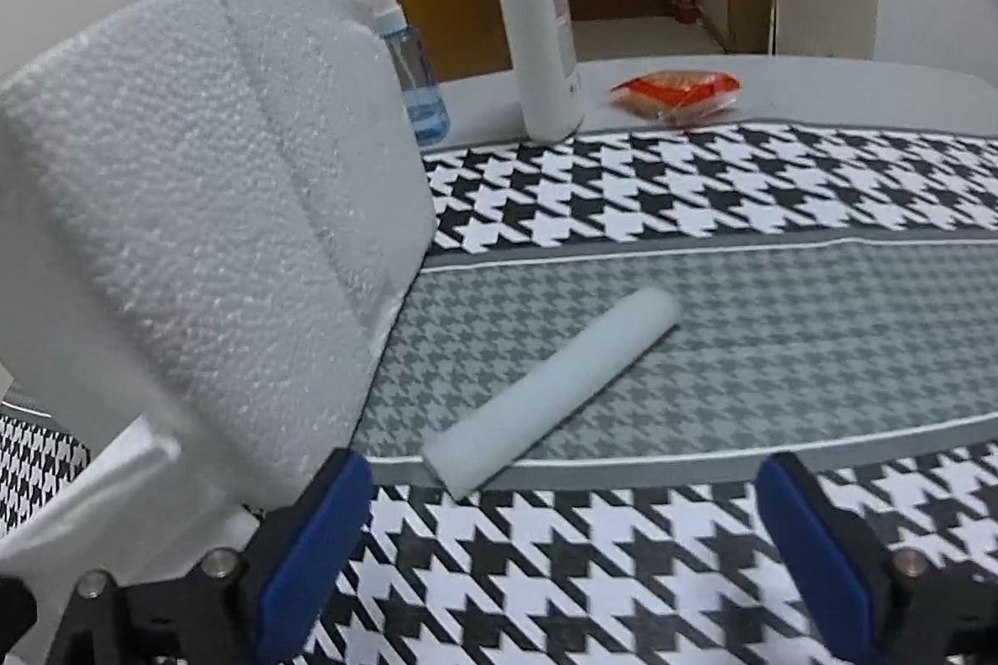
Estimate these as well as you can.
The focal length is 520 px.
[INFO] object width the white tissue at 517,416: 0.8 inches
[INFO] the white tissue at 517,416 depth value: 6.4 inches
